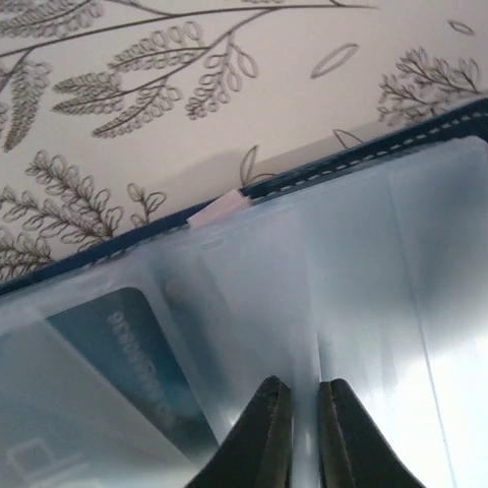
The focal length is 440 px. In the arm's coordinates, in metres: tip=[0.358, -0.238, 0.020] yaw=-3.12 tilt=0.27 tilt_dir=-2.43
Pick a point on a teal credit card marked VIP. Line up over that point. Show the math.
Teal credit card marked VIP: pixel (109, 327)
Where the gripper would land: (303, 390)
Error right in the image ≈ -0.041 m
Error up in the image ≈ 0.017 m
Image right, in the arm's axes = (cos(yaw), sin(yaw)) = (cos(-3.12), sin(-3.12)) = (-1.000, -0.022)
Image up, in the arm's axes = (-sin(yaw), cos(yaw)) = (0.022, -1.000)
Move = error right × image right + error up × image up = -0.041 × (-1.000, -0.022) + 0.017 × (0.022, -1.000) = (0.041, -0.016) m
Target = tip + move = (0.358, -0.238) + (0.041, -0.016) = (0.399, -0.254) m
Distance to move = √(0.041² + (-0.016)²) = 0.044 m
Lined up already (within 0.02 m)? 0.044 ≥ 0.02, so no
